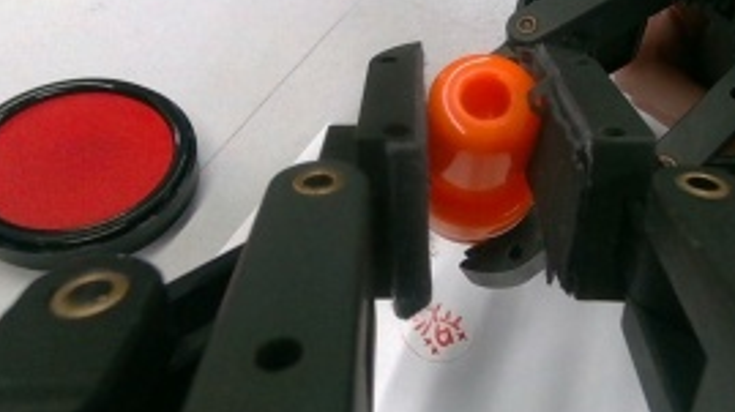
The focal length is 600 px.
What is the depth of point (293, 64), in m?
0.245
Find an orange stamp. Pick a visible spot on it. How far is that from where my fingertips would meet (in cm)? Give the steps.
Where the fingertips would meet: pixel (463, 127), depth ≈ 10.8 cm
Orange stamp: pixel (482, 145), depth ≈ 9.8 cm
Forward = object depth - fingertip depth = 9.8 - 10.8 = -1.0 cm
Right of the fingertips ≈ 0.3 cm
Down from the fingertips ≈ 0.3 cm
Straight-line distance = √(forward² + right² + down²) = √((-1.0)² + 0.3² + 0.3²) = 1.1 cm
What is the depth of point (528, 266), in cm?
12.4
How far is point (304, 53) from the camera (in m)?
0.251
